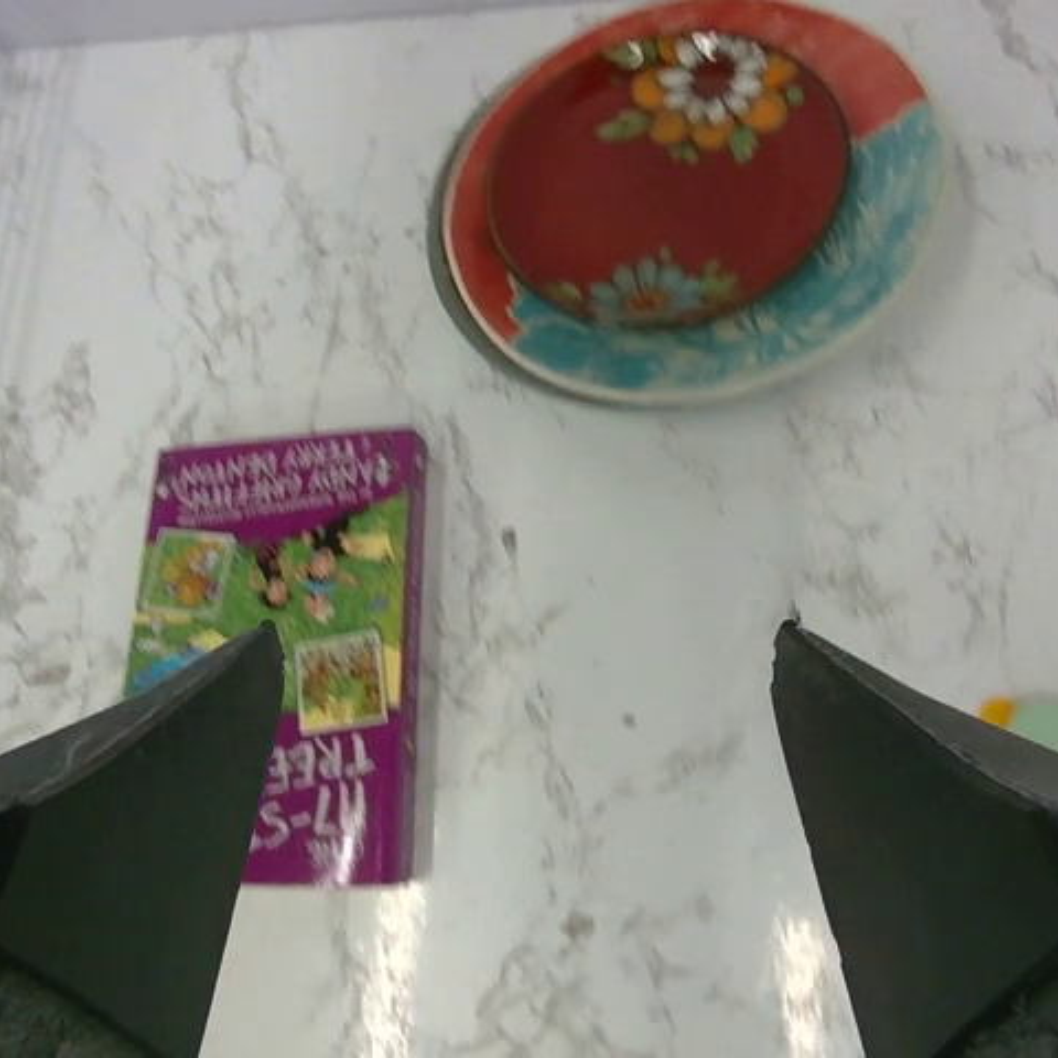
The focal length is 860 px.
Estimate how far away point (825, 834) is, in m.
0.123
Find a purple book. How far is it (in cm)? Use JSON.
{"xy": [292, 530], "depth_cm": 39.0}
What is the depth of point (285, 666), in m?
0.371
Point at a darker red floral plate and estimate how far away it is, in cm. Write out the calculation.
Position in the image: (664, 181)
Edge pixels: (488, 178), (845, 178)
Span in pixels = 845 - 488 = 357 px
Real span: about 16.0 cm
Depth = focal length * real span / span in pixels = 860 * 16.0 / 357 = 38.5 cm
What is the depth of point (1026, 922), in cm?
7.3
